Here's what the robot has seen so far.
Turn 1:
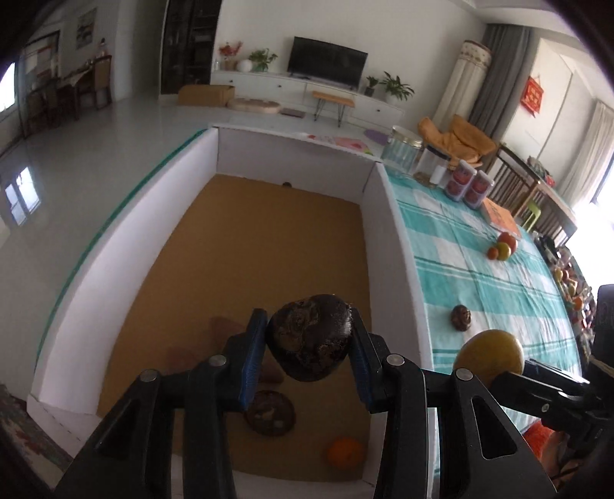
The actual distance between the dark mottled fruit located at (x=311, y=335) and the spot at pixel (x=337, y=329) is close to 0.012 m.
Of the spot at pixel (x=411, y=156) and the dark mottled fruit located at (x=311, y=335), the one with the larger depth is the spot at pixel (x=411, y=156).
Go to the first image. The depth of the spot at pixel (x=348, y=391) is 0.218 m.
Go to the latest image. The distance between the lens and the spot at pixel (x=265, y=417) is 0.168 m.
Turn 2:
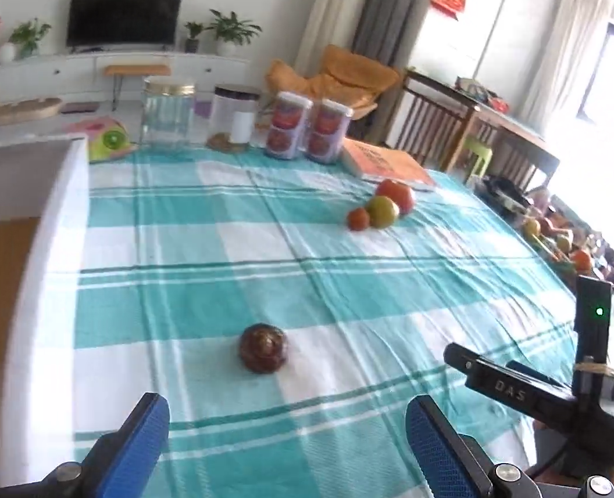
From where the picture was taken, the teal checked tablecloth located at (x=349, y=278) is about 0.415 m away.
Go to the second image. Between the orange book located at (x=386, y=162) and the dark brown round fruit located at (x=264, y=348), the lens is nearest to the dark brown round fruit.
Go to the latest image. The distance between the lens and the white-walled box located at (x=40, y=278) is 0.166 m.
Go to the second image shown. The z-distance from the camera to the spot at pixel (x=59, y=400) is 0.167 m.
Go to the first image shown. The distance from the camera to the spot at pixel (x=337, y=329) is 0.096 m.
